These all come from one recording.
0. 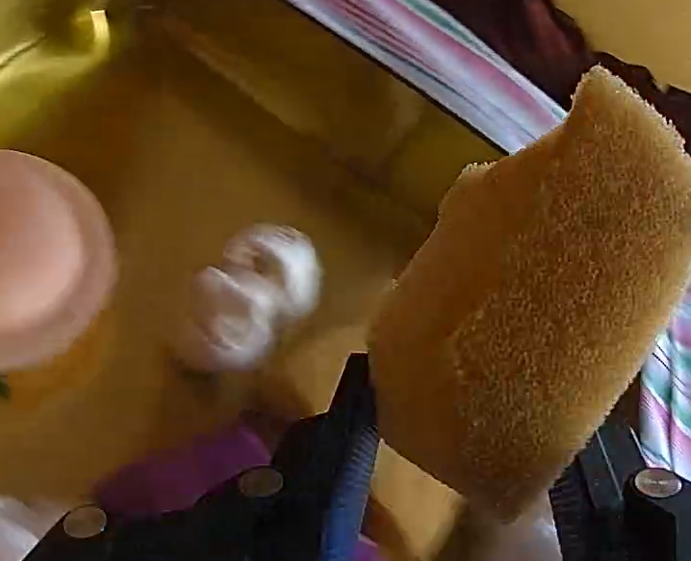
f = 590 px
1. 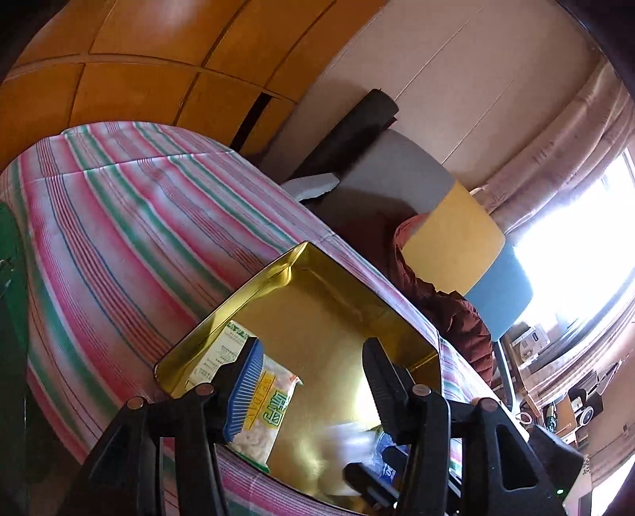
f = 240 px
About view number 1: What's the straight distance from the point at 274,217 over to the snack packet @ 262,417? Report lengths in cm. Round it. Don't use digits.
thirty-five centimetres

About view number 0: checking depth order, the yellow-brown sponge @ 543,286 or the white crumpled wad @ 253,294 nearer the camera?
the yellow-brown sponge

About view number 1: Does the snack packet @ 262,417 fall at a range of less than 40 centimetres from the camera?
yes

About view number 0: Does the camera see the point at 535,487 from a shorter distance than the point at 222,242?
yes

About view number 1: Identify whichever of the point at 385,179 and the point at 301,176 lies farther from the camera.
the point at 301,176

